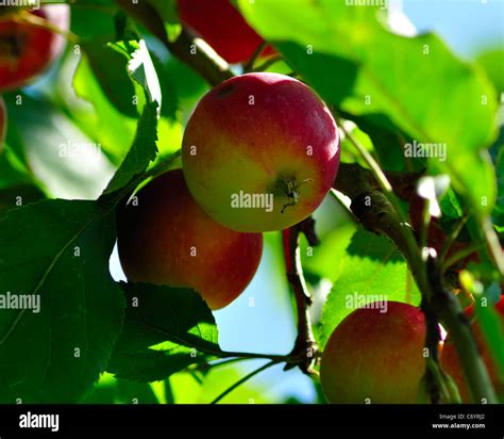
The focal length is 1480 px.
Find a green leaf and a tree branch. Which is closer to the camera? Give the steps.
Green leaf: at (367, 280), depth: about 64.7 cm
Tree branch: at (419, 270), depth: about 47.8 cm
Comparison: 47.8 < 64.7
Answer: tree branch
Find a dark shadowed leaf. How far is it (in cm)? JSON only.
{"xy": [163, 332], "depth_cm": 57.5}
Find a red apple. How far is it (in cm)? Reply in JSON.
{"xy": [261, 152], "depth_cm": 52.4}
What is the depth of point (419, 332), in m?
0.536
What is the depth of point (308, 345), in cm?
59.9
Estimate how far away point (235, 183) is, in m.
0.526
